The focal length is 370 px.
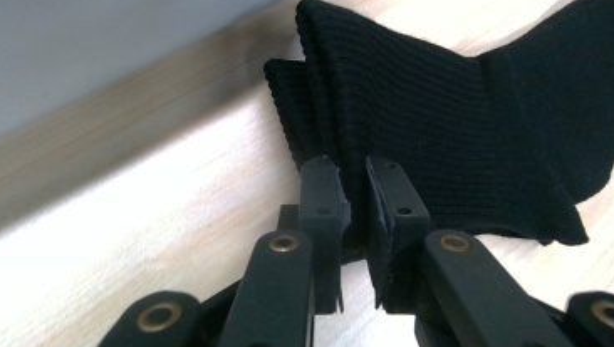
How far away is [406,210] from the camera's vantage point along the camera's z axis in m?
0.079

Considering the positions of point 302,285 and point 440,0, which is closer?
point 302,285

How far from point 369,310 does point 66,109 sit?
0.425 ft

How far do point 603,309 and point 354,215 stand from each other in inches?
2.23

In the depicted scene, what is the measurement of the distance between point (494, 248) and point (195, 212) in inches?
5.14

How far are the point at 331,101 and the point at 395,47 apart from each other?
39 millimetres

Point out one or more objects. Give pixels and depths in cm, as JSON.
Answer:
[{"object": "sock", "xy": [462, 119], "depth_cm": 16.1}]

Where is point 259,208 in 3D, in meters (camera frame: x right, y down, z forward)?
(-0.017, 0.013, 0.134)

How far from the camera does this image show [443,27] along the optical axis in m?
0.169

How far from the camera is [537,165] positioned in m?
0.169

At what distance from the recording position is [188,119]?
130 millimetres

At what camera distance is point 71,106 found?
0.119 metres

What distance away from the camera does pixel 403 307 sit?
8.3cm

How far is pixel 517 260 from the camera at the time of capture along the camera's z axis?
0.168 metres

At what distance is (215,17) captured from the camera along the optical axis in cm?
12.3

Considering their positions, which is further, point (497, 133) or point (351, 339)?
point (497, 133)

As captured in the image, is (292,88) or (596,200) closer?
(292,88)

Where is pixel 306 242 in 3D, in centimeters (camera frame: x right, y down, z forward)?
(0.0, 1.3, 7.2)
